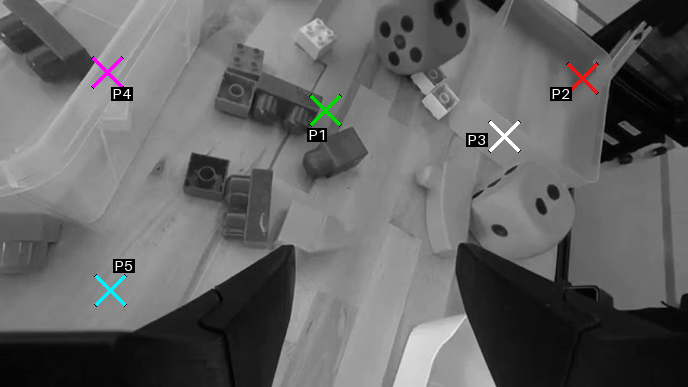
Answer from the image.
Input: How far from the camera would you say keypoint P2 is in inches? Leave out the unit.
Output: 22.0
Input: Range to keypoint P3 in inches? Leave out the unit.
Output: 16.0
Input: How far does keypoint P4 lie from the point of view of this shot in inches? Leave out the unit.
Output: 6.5
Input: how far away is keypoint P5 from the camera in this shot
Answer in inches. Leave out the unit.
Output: 10.2
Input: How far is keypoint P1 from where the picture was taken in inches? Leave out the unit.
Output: 14.9
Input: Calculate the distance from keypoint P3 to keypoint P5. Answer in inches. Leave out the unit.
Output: 16.3
